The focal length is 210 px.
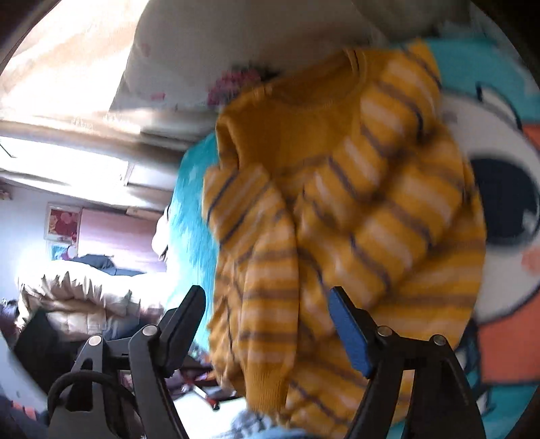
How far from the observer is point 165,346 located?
6.5 centimetres

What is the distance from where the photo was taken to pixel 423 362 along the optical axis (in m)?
0.05

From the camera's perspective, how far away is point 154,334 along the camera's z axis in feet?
0.22

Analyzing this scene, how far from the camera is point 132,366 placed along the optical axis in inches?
1.89

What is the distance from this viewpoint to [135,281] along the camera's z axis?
0.69 meters

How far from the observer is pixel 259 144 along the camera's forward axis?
0.810ft

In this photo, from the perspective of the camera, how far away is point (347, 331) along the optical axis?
86mm
